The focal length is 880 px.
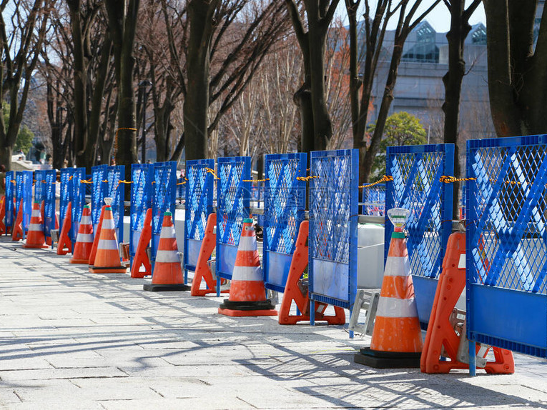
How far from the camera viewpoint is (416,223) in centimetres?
742

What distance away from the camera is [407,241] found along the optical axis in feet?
24.8

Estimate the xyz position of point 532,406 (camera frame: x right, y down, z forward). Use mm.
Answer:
(1681, 1312, 5691)

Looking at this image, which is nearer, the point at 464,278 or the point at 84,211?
the point at 464,278

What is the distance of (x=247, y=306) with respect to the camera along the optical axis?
9.72m

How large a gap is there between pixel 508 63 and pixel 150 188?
20.8 feet

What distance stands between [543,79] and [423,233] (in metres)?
3.75

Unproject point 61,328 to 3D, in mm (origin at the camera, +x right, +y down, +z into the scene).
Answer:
(-2064, 1199, 8516)

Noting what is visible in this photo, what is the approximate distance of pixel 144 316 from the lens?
31.2 feet

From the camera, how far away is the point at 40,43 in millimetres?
28362

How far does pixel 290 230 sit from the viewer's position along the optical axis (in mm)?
9656

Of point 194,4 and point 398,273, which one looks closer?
point 398,273

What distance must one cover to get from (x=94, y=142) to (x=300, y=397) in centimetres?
2261

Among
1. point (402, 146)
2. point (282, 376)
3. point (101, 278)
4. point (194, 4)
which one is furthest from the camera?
point (194, 4)

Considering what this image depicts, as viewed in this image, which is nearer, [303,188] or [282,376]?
[282,376]

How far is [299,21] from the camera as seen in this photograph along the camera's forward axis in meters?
15.9

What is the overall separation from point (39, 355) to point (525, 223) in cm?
393

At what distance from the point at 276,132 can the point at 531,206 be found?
1424 inches

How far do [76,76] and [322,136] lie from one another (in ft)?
41.7

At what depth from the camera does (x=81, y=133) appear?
27049 mm

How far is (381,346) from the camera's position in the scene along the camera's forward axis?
6.93 metres

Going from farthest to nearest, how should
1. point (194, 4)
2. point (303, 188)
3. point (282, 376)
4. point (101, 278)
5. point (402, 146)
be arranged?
point (194, 4) → point (101, 278) → point (303, 188) → point (402, 146) → point (282, 376)

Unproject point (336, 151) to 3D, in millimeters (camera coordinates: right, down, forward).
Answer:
(608, -521, 8461)
